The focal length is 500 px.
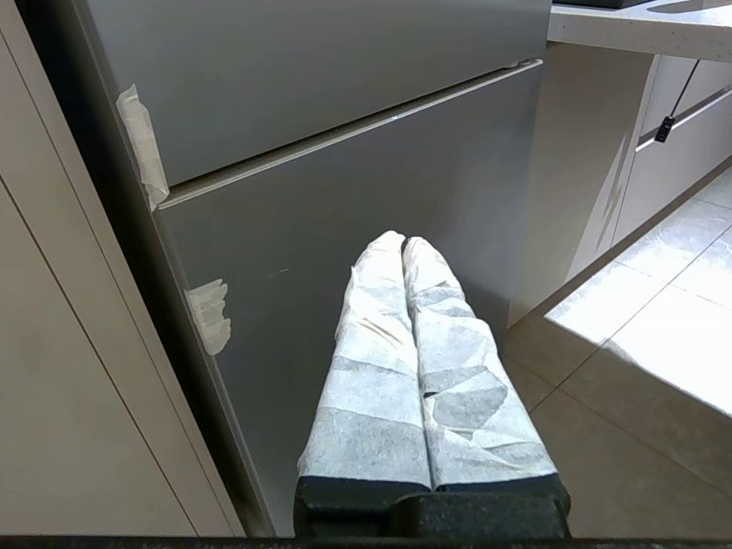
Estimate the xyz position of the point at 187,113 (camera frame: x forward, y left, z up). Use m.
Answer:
(0.438, 0.157, 0.141)

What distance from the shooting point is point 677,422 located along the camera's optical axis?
3.804ft

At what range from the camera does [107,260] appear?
532mm

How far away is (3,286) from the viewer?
47.4 cm

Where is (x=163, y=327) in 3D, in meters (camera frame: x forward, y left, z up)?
(0.629, 0.257, -0.067)

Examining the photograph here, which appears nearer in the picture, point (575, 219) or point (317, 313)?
point (317, 313)

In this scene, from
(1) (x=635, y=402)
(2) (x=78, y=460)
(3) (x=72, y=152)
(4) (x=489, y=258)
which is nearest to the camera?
(3) (x=72, y=152)

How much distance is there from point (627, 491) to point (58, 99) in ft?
3.85

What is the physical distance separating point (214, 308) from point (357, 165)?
0.23m

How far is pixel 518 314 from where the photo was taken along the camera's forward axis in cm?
132.2

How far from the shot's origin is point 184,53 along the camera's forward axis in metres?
0.41

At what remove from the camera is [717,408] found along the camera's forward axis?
3.877ft

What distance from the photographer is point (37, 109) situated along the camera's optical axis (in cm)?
43.3

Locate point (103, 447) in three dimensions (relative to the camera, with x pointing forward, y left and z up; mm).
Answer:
(629, 336, -221)

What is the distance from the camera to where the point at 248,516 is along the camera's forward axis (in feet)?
2.90

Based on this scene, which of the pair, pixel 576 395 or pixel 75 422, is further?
pixel 576 395

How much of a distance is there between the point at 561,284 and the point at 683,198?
34.74 inches

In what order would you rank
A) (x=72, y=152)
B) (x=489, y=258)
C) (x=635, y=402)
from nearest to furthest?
(x=72, y=152) < (x=489, y=258) < (x=635, y=402)

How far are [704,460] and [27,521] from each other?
1237mm

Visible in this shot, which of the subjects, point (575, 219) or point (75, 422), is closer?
point (75, 422)

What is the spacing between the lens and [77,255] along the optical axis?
50.9cm

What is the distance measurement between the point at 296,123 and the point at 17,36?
0.794 ft

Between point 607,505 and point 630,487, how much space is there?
6.8cm
